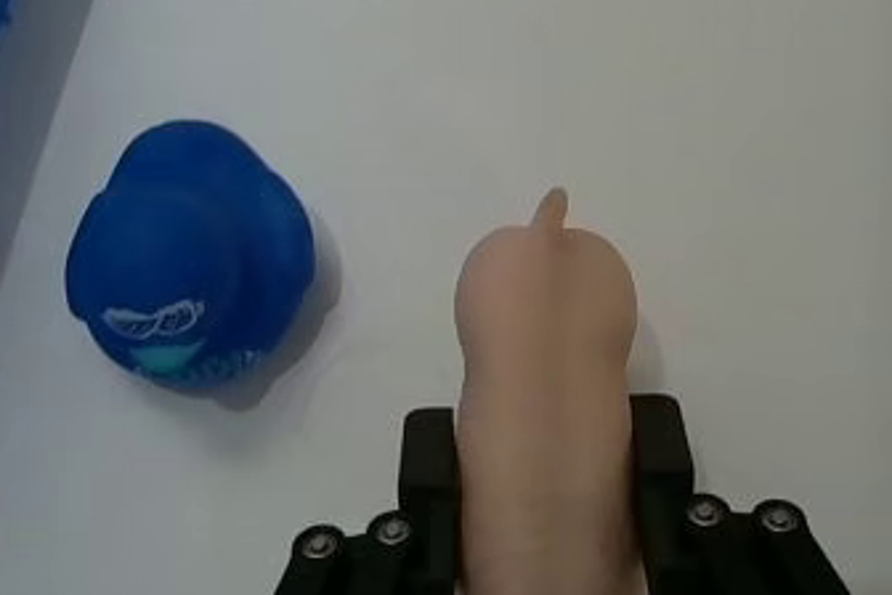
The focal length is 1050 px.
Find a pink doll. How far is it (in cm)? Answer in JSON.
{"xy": [542, 336], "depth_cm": 16.9}
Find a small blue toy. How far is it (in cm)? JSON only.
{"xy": [195, 258], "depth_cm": 17.6}
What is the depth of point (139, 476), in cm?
19.6
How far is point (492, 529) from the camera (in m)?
0.156
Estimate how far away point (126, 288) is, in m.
0.174
